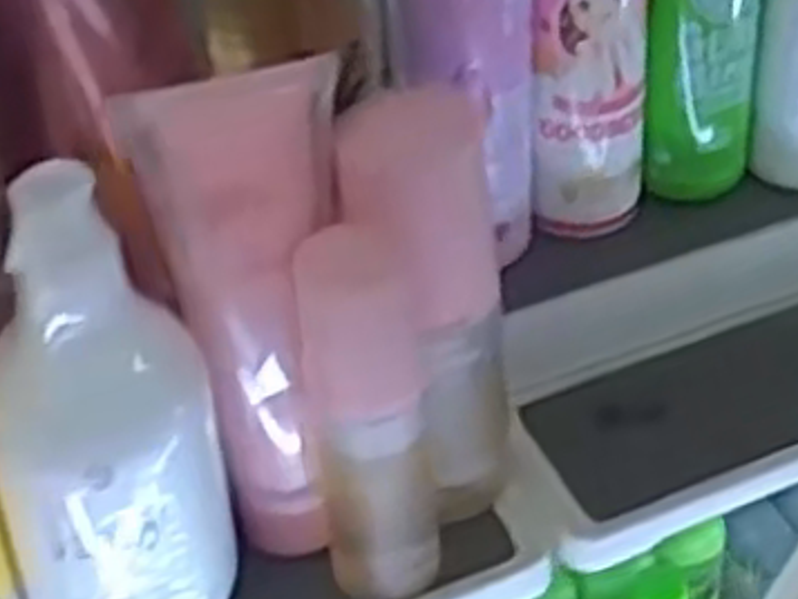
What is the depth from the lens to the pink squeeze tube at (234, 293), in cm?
40.8
